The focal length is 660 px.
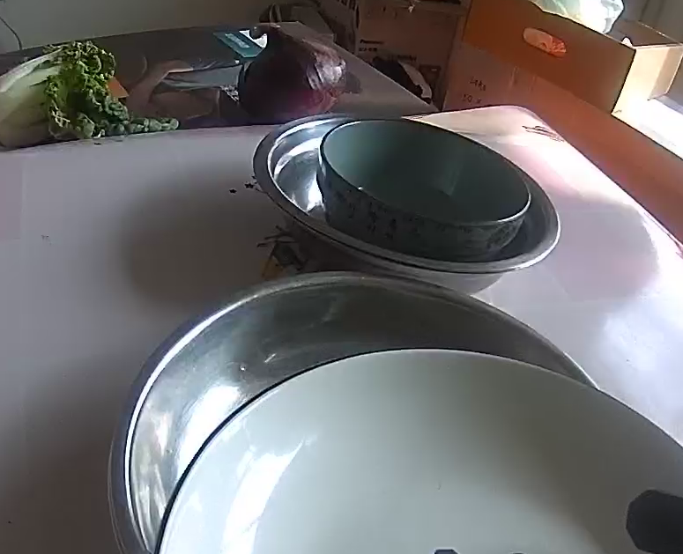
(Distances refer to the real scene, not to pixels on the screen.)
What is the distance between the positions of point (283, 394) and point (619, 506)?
0.360 feet

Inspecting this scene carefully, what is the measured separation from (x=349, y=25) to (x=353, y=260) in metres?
1.446

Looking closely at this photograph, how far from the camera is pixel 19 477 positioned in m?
0.219

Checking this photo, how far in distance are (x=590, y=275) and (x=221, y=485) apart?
321mm

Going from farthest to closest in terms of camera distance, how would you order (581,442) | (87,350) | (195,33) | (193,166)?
1. (195,33)
2. (193,166)
3. (87,350)
4. (581,442)

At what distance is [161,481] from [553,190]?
0.397 metres

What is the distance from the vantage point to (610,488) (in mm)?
186

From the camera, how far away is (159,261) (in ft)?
1.106

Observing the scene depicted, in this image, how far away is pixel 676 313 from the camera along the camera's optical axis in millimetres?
398

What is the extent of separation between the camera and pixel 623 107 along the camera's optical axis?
3.276 ft

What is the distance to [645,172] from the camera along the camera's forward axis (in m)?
0.955

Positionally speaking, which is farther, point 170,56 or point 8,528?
point 170,56

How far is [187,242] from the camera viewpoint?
0.354m

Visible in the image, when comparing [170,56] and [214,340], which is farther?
[170,56]

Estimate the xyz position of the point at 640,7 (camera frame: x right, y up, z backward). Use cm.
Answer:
(72.4, 69.0, -140.0)

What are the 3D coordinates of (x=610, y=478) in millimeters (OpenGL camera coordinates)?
(86, -60, -187)

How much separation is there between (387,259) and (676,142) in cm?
87.3

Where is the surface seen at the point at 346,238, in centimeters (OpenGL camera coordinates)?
(0.3, 1.8, -30.3)

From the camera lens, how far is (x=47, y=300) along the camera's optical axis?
0.980 ft

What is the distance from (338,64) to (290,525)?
0.502 meters

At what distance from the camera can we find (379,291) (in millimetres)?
283

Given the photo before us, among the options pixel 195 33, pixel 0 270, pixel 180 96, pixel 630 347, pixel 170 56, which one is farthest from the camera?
pixel 195 33

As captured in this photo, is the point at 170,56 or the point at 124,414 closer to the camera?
the point at 124,414
